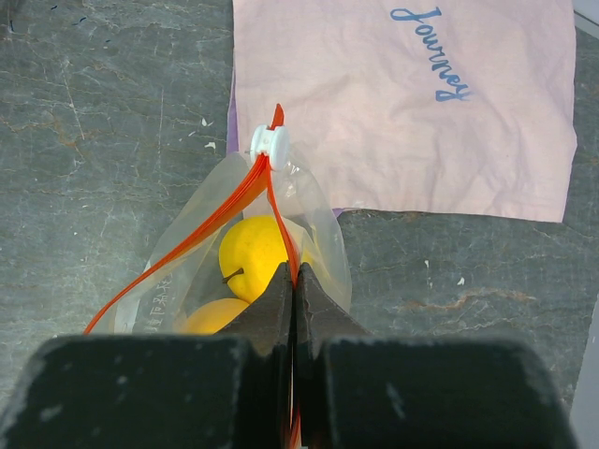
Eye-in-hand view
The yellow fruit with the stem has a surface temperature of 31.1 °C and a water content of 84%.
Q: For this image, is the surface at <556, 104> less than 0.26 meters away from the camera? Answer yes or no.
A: no
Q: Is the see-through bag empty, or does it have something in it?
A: It has something in it
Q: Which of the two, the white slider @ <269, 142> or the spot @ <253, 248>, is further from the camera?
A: spot @ <253, 248>
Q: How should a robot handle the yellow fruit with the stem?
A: Grip it gently around its sides so that it doesn't bruise.
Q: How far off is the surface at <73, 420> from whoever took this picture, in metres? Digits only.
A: 0.030
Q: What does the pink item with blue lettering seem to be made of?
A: Fabric
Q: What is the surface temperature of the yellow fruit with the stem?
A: Its surface temperature is 31.1 °C.
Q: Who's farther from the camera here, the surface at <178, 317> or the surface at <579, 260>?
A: surface at <579, 260>
